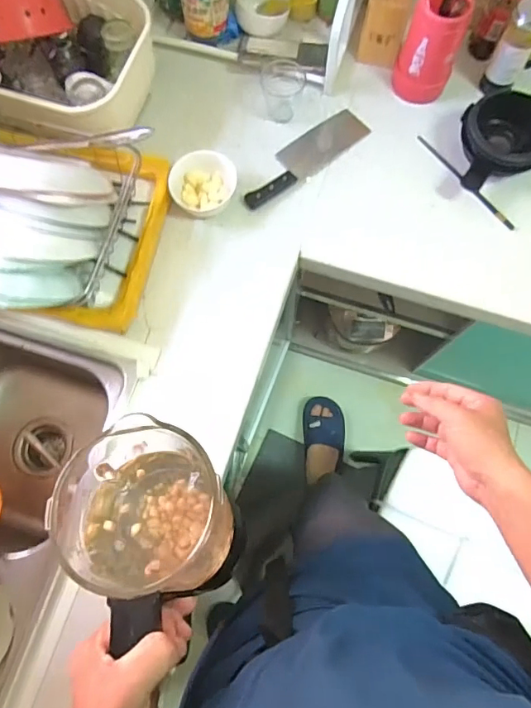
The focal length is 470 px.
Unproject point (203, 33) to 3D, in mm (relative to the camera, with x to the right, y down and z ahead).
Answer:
(-110, -572, 831)

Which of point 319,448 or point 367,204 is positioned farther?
point 319,448

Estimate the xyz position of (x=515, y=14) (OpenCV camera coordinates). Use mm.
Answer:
(392, -532, 729)

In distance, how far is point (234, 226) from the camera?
798 mm

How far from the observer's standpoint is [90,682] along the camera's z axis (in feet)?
1.116

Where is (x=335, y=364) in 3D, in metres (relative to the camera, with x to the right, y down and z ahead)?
(0.210, 0.031, 1.397)

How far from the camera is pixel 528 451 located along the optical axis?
4.579 feet

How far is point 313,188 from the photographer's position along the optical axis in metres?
0.804

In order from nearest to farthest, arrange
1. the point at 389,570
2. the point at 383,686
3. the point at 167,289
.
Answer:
the point at 383,686
the point at 389,570
the point at 167,289

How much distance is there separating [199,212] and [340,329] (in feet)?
2.083

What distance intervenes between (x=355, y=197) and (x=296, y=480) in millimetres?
887

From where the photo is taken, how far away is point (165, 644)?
0.342 meters

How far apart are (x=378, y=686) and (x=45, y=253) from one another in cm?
63.7

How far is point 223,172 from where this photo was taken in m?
0.778

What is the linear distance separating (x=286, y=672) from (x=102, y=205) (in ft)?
2.063

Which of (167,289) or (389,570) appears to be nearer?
(389,570)

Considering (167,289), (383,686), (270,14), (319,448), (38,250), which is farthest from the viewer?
(319,448)

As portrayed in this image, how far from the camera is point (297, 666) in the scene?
13.19 inches

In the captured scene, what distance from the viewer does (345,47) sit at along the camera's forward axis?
0.849 metres

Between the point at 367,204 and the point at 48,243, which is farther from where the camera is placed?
the point at 367,204

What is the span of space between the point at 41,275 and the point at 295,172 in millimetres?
456

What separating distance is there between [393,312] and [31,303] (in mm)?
718

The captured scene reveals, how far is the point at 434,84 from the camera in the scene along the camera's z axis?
82.2 centimetres
